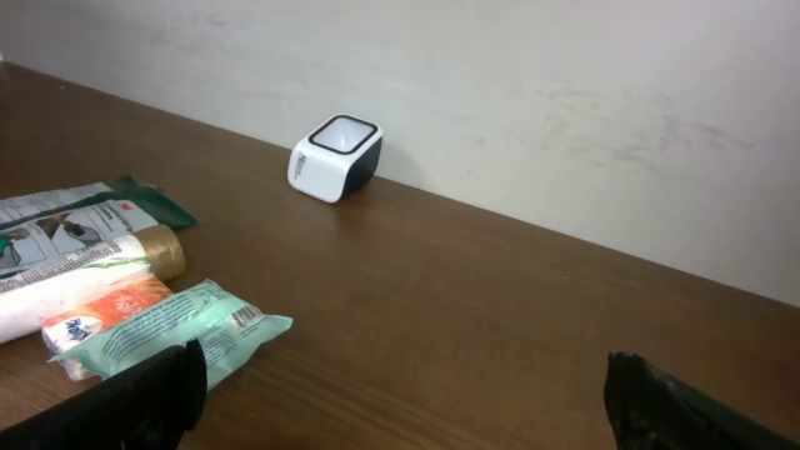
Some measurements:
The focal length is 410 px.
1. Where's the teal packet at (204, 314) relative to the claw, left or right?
Left
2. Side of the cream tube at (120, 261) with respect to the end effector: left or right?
Left
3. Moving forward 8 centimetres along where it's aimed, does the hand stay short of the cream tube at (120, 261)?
Yes
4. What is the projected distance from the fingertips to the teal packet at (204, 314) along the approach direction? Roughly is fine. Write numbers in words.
Sixteen centimetres
